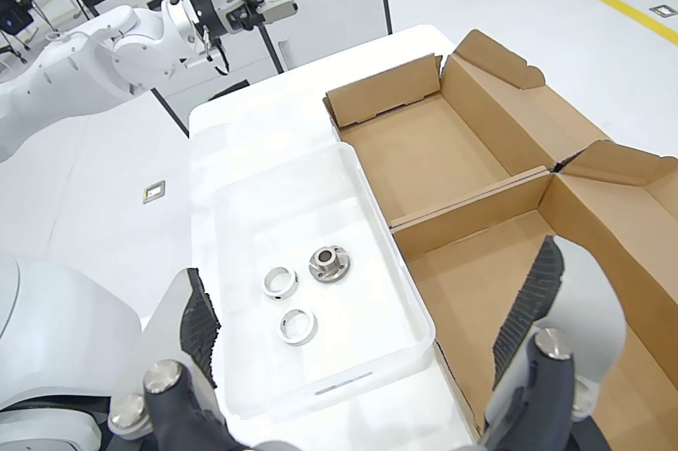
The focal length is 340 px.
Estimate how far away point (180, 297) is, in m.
0.099
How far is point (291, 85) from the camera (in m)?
0.739
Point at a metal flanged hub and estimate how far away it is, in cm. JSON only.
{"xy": [326, 262], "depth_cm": 44.0}
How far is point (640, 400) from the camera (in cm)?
31.3
